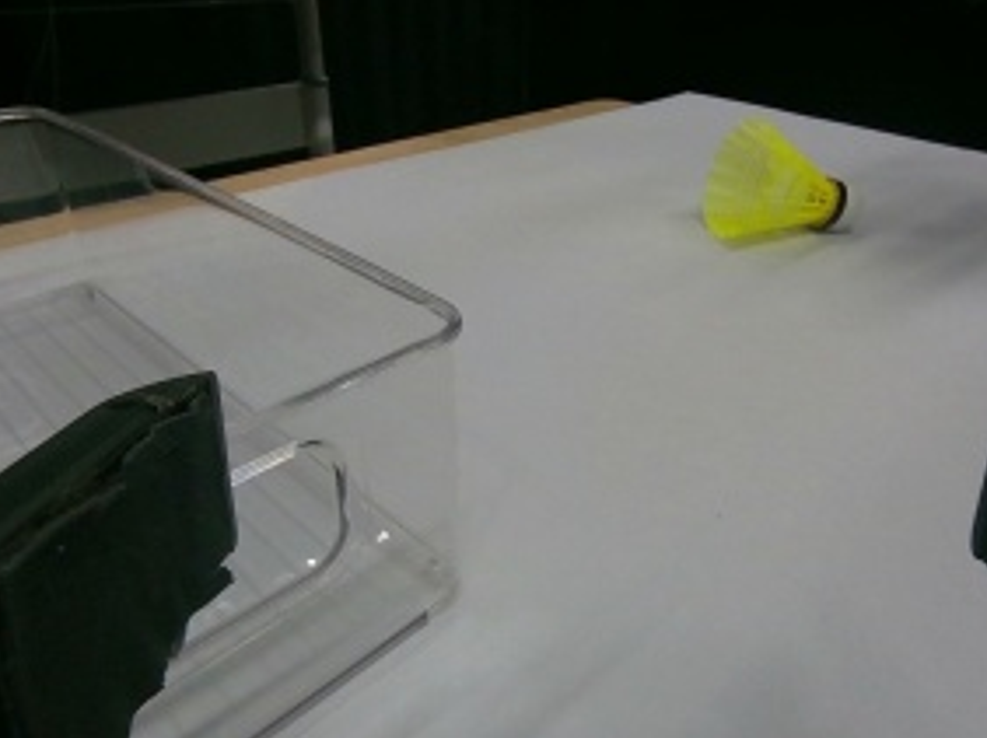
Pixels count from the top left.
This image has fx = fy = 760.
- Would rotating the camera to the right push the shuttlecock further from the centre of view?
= no
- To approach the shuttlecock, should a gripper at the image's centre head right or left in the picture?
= right
